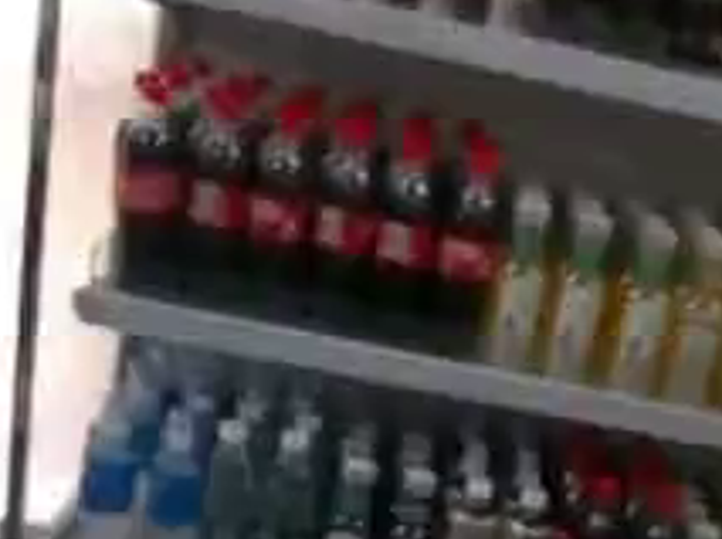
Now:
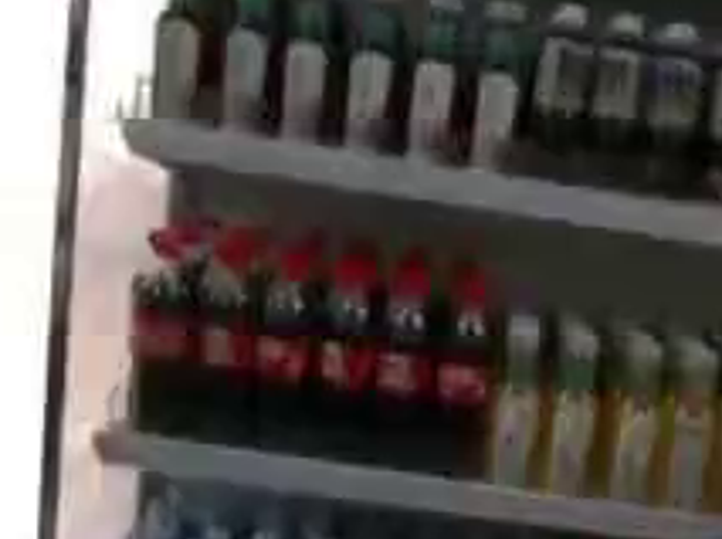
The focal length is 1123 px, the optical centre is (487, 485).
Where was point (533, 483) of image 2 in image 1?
[533, 367]
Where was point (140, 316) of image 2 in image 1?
[125, 166]
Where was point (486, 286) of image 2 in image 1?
[494, 155]
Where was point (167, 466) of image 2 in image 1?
[149, 329]
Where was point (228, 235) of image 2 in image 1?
[221, 82]
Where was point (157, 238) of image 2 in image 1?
[145, 81]
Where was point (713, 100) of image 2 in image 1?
out of view
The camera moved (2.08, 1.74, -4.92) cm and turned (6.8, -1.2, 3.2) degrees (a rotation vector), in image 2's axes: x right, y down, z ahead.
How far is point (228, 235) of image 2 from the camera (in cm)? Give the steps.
Match in image 1: (221, 82)
Lens distortion: small
Without the rotation = (221, 82) rotated by (-6.8, 1.2, -3.2) degrees = (237, 242)
Parallax in x = 237 - 228 = 9 px, too small to triangulate
Depth: about 142.3 cm
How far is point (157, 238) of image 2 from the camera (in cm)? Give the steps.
Match in image 1: (145, 81)
Lens distortion: small
Without the rotation = (145, 81) rotated by (-6.8, 1.2, -3.2) degrees = (164, 246)
Parallax in y = 246 - 238 = 8 px, too small to triangulate
Depth: about 134.1 cm
